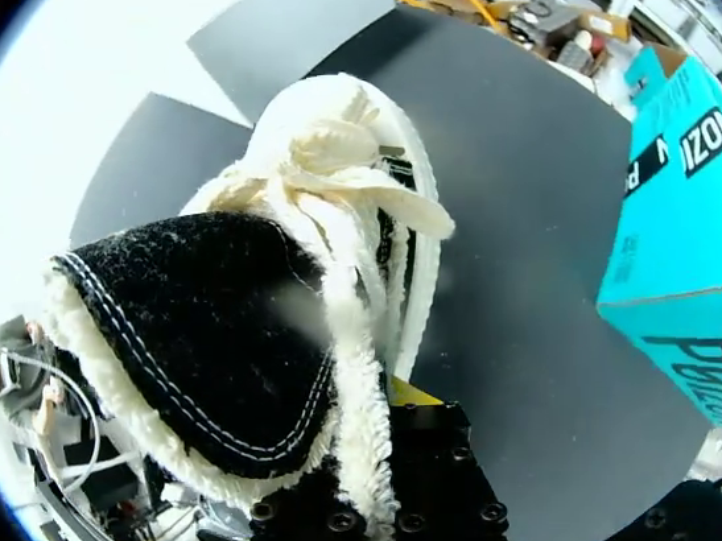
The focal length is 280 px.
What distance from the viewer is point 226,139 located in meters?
0.275

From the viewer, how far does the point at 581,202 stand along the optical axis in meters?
0.194

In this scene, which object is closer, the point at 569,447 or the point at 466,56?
the point at 569,447

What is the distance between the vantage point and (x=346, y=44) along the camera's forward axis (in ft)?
0.898

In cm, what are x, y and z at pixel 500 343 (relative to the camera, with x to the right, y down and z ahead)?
(10.7, 5.6, 19.1)

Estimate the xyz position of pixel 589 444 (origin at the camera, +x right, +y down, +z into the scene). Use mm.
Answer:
(209, 162, 154)

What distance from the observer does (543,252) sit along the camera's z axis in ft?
0.640

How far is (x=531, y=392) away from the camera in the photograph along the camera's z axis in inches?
7.01

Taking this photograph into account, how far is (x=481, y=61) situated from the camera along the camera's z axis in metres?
0.237

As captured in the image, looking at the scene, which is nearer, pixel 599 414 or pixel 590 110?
pixel 599 414

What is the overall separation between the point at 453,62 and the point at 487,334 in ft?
0.964

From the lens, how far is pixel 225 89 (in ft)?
0.665

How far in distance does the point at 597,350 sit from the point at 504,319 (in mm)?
101

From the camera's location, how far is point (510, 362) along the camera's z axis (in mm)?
186

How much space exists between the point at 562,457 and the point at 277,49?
0.484 m

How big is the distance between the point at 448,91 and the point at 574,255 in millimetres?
203

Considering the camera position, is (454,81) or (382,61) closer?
(454,81)
